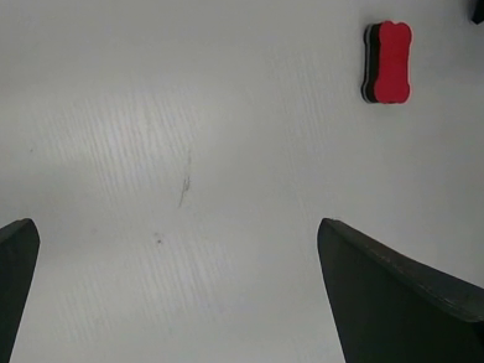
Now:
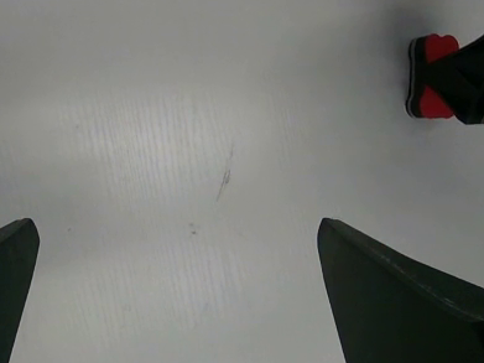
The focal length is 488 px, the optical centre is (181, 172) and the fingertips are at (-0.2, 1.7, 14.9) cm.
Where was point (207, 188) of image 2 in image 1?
[168, 197]
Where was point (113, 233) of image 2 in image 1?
[78, 247]
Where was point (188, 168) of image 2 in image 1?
[147, 179]
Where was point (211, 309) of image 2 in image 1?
[183, 314]
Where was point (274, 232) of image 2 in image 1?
[239, 234]
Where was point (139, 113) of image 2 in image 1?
[92, 128]
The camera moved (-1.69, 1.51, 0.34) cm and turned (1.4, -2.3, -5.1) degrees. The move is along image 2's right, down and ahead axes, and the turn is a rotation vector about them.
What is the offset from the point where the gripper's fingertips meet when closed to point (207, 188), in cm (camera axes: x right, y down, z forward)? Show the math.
In image 1: (168, 197)
Lens distortion: small
With the camera's turn undone = (168, 197) rotated by (-1.4, 2.3, 5.1) degrees = (185, 209)
Shift in x = 185 - 207 = -22 px
Pixels from centre = 185 - 181 = 4 px
Depth = (focal length · move right - pixels from centre · move ahead) / shift = (488 · (-1.69) - 4 · 0.34) / (-22) = (-824.72 - 1.36) / (-22) = -826.08 / (-22) = 37.5 cm
Right of the camera = (x - centre x) · depth / focal length = (207 - 181) · 37.5 / 488 = 2.0 cm
Down from the camera = (y - centre y) · depth / focal length = (188 - 172) · 37.5 / 488 = 1.2 cm
From the fingertips = (right, down, depth) - fingertips = (2.0, 1.2, 37.5) - (-0.2, 1.7, 14.9) = (2.2, -0.5, 22.6) cm
Between the fingers? no
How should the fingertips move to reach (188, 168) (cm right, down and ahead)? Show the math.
In image 1: (147, 179)
Lens distortion: small
With the camera's turn undone = (147, 179) rotated by (-1.4, 2.3, 5.1) degrees = (166, 189)
Shift in x = 166 - 188 = -22 px
Pixels from centre = 166 - 181 = -15 px
Depth = (focal length · move right - pixels from centre · move ahead) / shift = (488 · (-1.69) - (-15) · 0.34) / (-22) = (-824.72 - (-5.1)) / (-22) = -819.62 / (-22) = 37.3 cm
Right of the camera = (x - centre x) · depth / focal length = (188 - 181) · 37.3 / 488 = 0.5 cm
Down from the camera = (y - centre y) · depth / focal length = (168 - 172) · 37.3 / 488 = -0.3 cm
From the fingertips = (right, down, depth) - fingertips = (0.5, -0.3, 37.3) - (-0.2, 1.7, 14.9) = (0.7, -2.0, 22.4) cm
Between the fingers? no
